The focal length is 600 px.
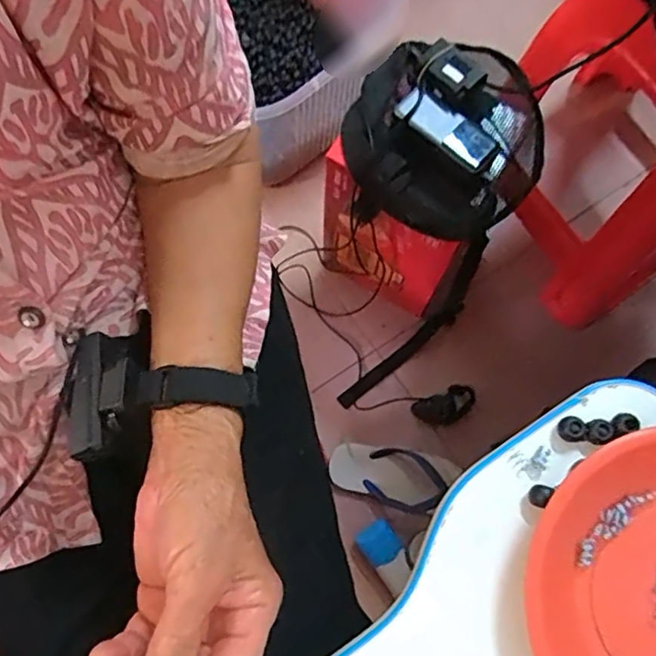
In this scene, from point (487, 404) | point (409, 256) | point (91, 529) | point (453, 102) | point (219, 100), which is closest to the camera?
point (219, 100)

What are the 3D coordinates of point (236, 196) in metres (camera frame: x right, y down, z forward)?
(-0.060, -0.085, 0.395)

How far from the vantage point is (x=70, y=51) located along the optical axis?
266 mm

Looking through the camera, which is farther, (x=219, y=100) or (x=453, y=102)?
(x=453, y=102)

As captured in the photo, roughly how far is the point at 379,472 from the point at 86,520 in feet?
1.996

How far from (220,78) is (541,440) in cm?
28.2

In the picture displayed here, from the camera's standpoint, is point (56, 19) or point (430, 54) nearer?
point (56, 19)

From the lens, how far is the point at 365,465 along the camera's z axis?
96.6 centimetres

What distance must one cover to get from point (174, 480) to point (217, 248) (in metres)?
0.150

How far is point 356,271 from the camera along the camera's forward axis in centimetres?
103.8

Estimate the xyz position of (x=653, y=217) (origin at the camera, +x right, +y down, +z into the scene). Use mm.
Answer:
(413, -139, 793)

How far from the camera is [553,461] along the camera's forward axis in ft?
1.200

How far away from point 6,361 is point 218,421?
13.2 cm

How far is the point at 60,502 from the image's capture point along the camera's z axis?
41.1cm

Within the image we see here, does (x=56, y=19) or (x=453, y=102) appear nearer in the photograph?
(x=56, y=19)

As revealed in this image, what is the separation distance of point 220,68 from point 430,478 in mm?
758

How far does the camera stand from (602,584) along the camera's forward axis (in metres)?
0.345

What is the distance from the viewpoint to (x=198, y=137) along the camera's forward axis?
351mm

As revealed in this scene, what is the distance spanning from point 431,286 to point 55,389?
0.609m

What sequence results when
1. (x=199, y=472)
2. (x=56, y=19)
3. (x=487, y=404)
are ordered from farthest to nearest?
(x=487, y=404) → (x=199, y=472) → (x=56, y=19)

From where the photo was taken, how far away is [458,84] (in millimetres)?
718

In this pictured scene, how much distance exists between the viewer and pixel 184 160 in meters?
0.367

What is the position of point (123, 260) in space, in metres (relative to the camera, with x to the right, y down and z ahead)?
(-0.136, -0.044, 0.393)
